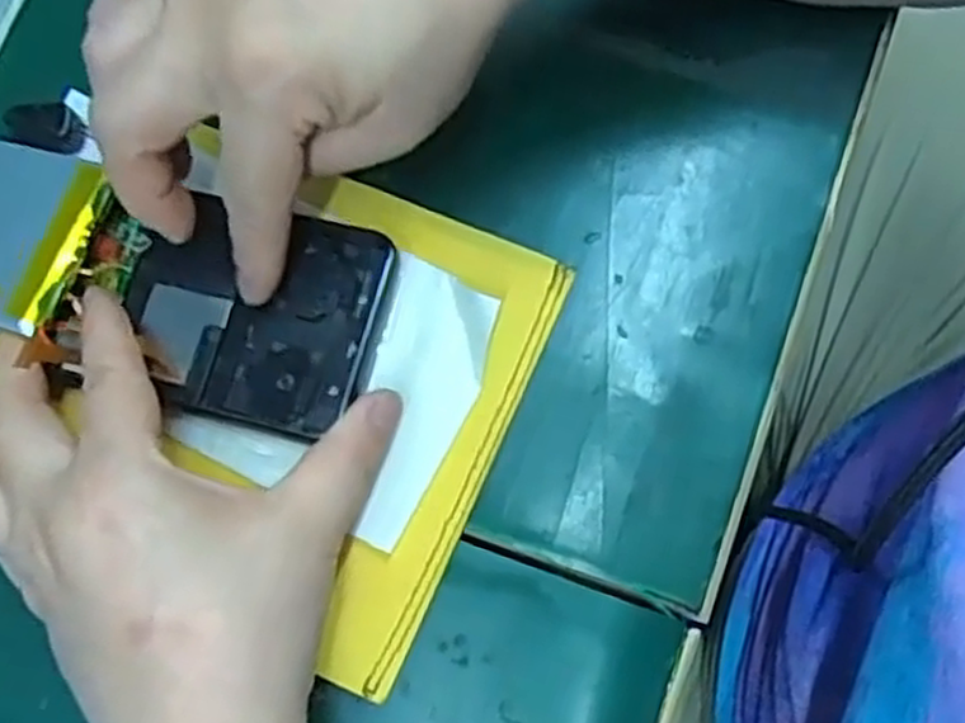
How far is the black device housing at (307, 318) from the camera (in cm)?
31.4
